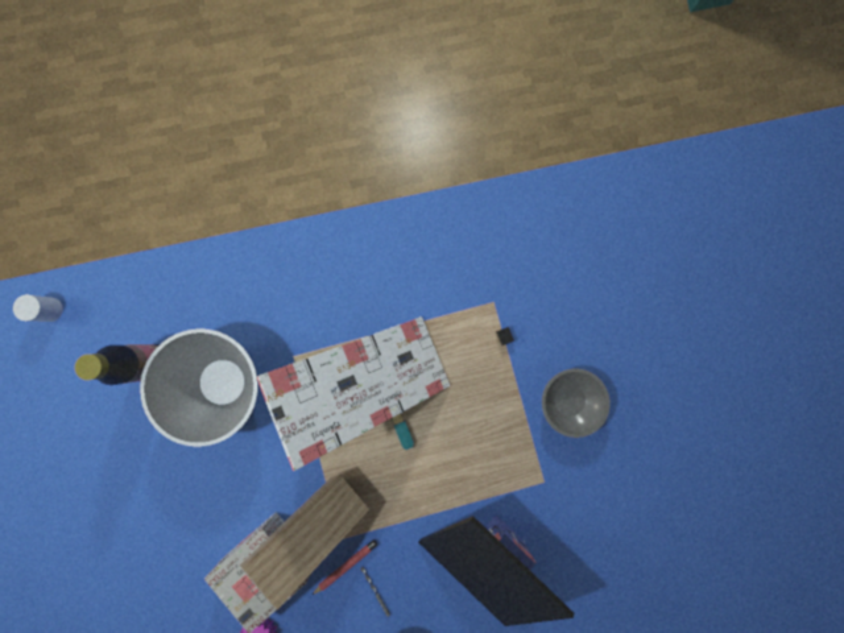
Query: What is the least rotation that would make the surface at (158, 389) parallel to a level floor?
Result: roughly 63 deg
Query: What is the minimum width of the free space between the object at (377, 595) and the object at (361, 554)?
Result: roughly 1.0 centimeters
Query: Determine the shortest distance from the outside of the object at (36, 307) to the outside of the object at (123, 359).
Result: roughly 12.8 centimeters
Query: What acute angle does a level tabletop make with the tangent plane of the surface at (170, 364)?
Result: roughly 61 deg
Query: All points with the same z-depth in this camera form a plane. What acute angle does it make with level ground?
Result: roughly 3 deg
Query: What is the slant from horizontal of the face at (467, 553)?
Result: roughly 46 deg
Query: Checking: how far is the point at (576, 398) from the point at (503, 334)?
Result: roughly 14.0 centimeters
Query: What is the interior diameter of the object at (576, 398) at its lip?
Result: roughly 8.5 centimeters
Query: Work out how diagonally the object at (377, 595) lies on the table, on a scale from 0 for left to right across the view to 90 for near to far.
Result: roughly 60 deg
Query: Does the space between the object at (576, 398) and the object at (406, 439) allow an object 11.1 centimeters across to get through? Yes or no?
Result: yes
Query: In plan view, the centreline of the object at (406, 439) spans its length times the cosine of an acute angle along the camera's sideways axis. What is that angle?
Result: roughly 68 deg
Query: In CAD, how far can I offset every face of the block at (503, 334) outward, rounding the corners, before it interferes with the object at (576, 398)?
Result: roughly 7.1 centimeters
